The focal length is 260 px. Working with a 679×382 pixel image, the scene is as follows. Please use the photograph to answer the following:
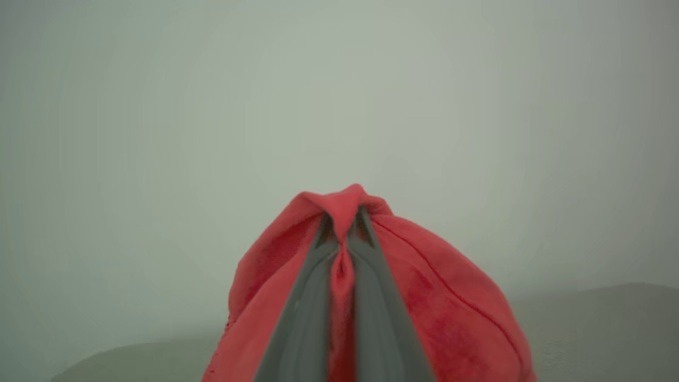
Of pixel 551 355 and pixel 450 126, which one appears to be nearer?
pixel 551 355

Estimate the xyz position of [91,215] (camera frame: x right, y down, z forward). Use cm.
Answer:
(-46.8, 2.4, 46.2)

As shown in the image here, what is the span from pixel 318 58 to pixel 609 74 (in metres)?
0.616

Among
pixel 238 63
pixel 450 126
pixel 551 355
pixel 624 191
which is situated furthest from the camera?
pixel 624 191

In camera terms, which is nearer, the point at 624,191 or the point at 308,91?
the point at 308,91

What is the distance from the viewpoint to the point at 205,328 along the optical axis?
525mm

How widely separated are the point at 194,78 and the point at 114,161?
0.693 feet

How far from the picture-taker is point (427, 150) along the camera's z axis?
50.4cm

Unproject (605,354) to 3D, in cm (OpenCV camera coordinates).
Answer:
(35.0, 20.2, 32.0)

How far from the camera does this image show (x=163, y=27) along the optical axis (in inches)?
16.74

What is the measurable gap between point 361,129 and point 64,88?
20.91 inches

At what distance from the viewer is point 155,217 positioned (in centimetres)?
47.4

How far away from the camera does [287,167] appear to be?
0.482 metres

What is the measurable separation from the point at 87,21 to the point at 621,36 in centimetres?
104.2

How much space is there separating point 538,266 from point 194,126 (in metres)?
0.775

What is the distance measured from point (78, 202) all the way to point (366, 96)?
56.9 centimetres

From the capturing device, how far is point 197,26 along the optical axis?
16.99 inches

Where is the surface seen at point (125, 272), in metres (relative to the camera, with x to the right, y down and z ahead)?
(-0.423, 0.138, 0.488)

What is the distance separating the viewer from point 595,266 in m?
0.596

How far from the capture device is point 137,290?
0.497m

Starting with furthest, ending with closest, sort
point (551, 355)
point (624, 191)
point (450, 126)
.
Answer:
point (624, 191), point (450, 126), point (551, 355)

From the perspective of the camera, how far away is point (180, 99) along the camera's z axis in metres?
0.445
